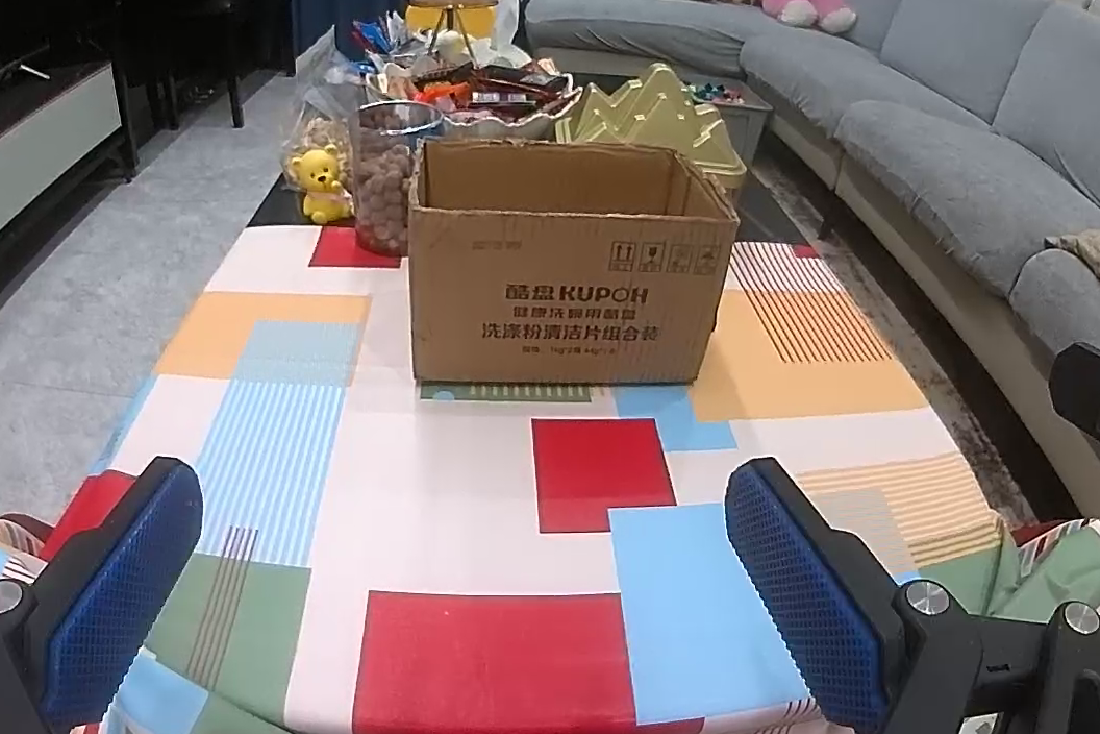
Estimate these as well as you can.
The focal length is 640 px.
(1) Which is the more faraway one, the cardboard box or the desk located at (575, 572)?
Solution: The cardboard box.
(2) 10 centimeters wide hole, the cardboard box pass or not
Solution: No.
